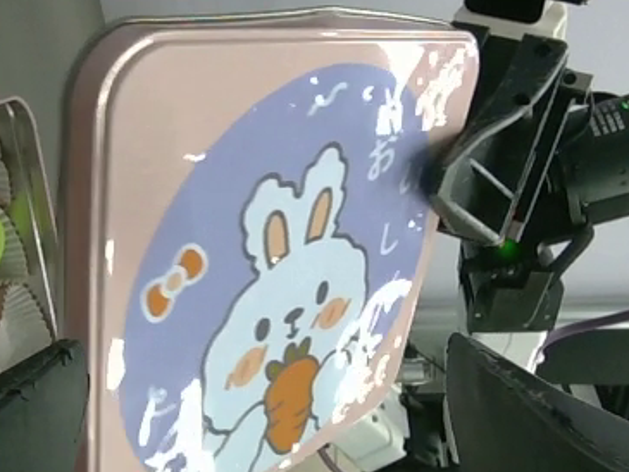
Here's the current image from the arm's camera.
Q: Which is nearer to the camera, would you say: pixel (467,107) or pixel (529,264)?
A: pixel (467,107)
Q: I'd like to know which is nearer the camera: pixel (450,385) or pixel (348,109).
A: pixel (450,385)
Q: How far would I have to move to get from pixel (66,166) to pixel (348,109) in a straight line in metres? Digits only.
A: 0.098
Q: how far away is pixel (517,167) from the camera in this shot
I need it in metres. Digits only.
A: 0.324
